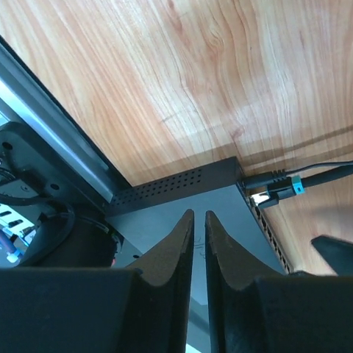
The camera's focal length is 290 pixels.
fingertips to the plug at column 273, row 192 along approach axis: 3.3 cm.
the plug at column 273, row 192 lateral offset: 4.8 cm right.
